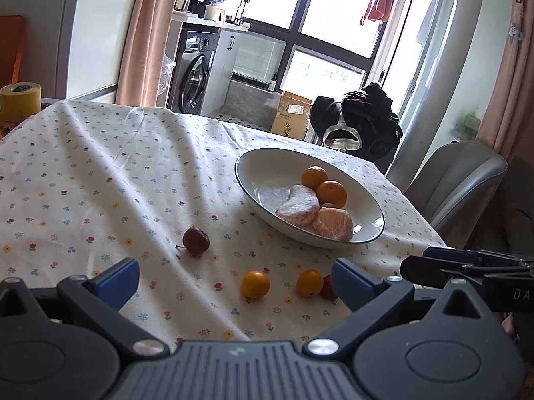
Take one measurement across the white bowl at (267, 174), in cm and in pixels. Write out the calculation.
Actual size ≈ 20.2 cm
Edges: (236, 161), (378, 236)
Size in pixels = √((378 − 236)² + (236 − 161)²) = 161 px
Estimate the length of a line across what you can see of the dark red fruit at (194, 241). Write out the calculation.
Actual size ≈ 2.6 cm
Edges: (183, 235), (207, 249)
Size in pixels = √((207 − 183)² + (249 − 235)²) = 28 px
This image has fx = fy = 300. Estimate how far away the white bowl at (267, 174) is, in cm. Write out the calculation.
Distance = focal length × actual size / size in pixels = 300 × 20.2 / 161 = 37.6 cm
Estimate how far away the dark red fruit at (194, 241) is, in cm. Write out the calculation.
Distance = focal length × actual size / size in pixels = 300 × 2.6 / 28 = 27.9 cm
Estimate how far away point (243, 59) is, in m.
2.83
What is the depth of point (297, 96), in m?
2.66
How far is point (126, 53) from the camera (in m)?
1.10
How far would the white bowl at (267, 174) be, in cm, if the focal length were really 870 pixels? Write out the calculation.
Distance = focal length × actual size / size in pixels = 870 × 20.2 / 161 = 109.2 cm
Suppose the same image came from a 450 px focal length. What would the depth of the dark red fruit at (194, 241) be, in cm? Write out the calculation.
Distance = focal length × actual size / size in pixels = 450 × 2.6 / 28 = 41.8 cm
